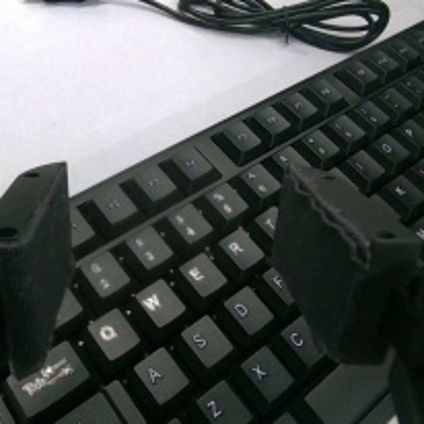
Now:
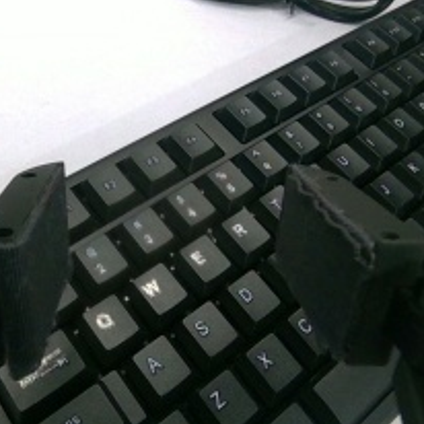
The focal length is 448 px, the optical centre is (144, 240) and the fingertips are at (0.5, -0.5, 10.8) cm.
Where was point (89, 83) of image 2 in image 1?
[94, 107]
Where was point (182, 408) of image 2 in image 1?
[180, 416]
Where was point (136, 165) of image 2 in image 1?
[139, 186]
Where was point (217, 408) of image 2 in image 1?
[213, 416]
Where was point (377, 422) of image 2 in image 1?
out of view
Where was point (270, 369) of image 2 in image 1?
[264, 380]
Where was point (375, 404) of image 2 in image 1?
[364, 414]
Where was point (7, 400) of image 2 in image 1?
[15, 406]
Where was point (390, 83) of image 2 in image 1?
[378, 110]
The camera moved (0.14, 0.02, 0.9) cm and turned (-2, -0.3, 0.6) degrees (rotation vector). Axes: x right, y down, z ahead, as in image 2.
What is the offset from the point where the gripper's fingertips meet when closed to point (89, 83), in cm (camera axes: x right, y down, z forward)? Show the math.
Match in image 1: (94, 107)
Lens distortion: small
Without the rotation = (94, 107) rotated by (2, 0.3, -0.6) degrees = (94, 90)
Disparity in y = 90 - 83 = 7 px, too small to triangulate
Depth: about 21.0 cm
Right of the camera = (x - centre x) * depth / focal length = (89 - 144) * 21.0 / 448 = -2.6 cm
Down from the camera = (y - centre y) * depth / focal length = (83 - 240) * 21.0 / 448 = -7.4 cm
From the fingertips = (right, down, depth) - fingertips = (-2.6, -7.4, 21.0) - (0.5, -0.5, 10.8) = (-3.1, -6.9, 10.2) cm
Between the fingers? no
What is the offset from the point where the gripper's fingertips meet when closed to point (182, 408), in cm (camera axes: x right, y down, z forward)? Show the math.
Match in image 1: (180, 416)
Lens distortion: small
Without the rotation = (180, 416) rotated by (2, 0.3, -0.6) degrees = (184, 398)
Disparity in y = 398 - 408 = -10 px
Pixels from centre = 398 - 240 = 158 px
Depth = (focal length * move down - pixels from centre * move ahead) / disparity = (448 * 0.02 - 158 * 0.9) / (-10) = (8.96 - 142.2) / (-10) = -133.24 / (-10) = 13.3 cm
Right of the camera = (x - centre x) * depth / focal length = (182 - 144) * 13.3 / 448 = 1.1 cm
Down from the camera = (y - centre y) * depth / focal length = (408 - 240) * 13.3 / 448 = 5.0 cm
From the fingertips = (right, down, depth) - fingertips = (1.1, 5.0, 13.3) - (0.5, -0.5, 10.8) = (0.6, 5.5, 2.5) cm
Between the fingers? no
